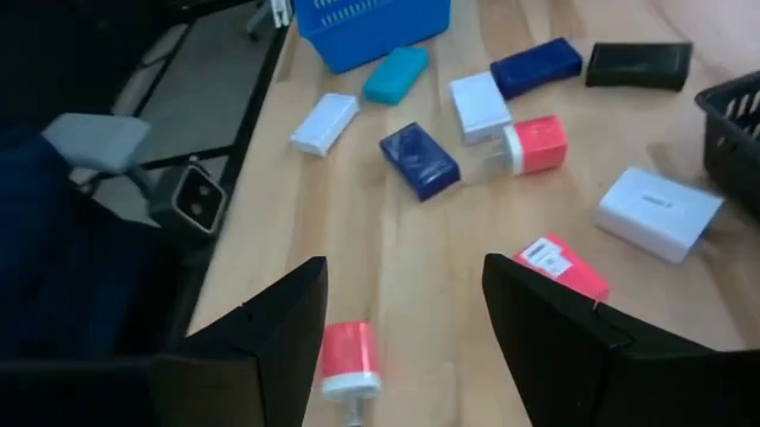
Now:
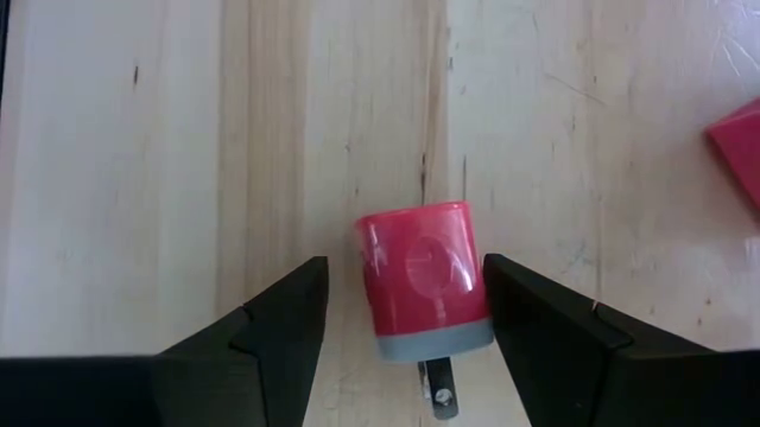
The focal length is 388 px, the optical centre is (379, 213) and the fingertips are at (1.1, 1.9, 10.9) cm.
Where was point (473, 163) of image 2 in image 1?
[391, 313]
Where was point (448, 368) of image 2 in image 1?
[370, 407]
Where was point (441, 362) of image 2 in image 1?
[366, 402]
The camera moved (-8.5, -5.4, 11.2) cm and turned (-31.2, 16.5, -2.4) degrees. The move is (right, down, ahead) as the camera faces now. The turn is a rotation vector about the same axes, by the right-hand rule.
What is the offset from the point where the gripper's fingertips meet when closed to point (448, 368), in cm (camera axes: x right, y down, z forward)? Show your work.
Match in image 1: (370, 407)
Lens distortion: small
Without the rotation = (370, 407) rotated by (31.2, -16.5, 2.4) degrees = (255, 181)
Disparity in x = 255 - 448 = -193 px
Pixels from centre = 255 - 379 = -124 px
Depth = (focal length * move right - pixels from centre * move ahead) / disparity = (388 * (-8.5) - (-124) * 11.2) / (-193) = (-3298 - (-1388.8)) / (-193) = -1909.2 / (-193) = 9.9 cm
Right of the camera = (x - centre x) * depth / focal length = (448 - 379) * 9.9 / 388 = 1.8 cm
Down from the camera = (y - centre y) * depth / focal length = (368 - 213) * 9.9 / 388 = 4.0 cm
Offset = (right, down, depth) - fingertips = (1.8, 4.0, 9.9) - (1.1, 1.9, 10.9) = (0.7, 2.1, -1.0) cm
Is that point where the fingertips would close? maybe
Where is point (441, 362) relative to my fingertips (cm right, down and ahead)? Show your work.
Match in image 1: (366, 402)
Lens distortion: small
Without the rotation = (366, 402) rotated by (31.2, -16.5, 2.4) degrees = (251, 177)
Disparity in x = 251 - 441 = -190 px
Pixels from centre = 251 - 379 = -128 px
Depth = (focal length * move right - pixels from centre * move ahead) / disparity = (388 * (-8.5) - (-128) * 11.2) / (-190) = (-3298 - (-1433.6)) / (-190) = -1864.4 / (-190) = 9.8 cm
Right of the camera = (x - centre x) * depth / focal length = (441 - 379) * 9.8 / 388 = 1.6 cm
Down from the camera = (y - centre y) * depth / focal length = (362 - 213) * 9.8 / 388 = 3.8 cm
Offset = (right, down, depth) - fingertips = (1.6, 3.8, 9.8) - (1.1, 1.9, 10.9) = (0.5, 1.9, -1.1) cm
Is that point where the fingertips would close? maybe
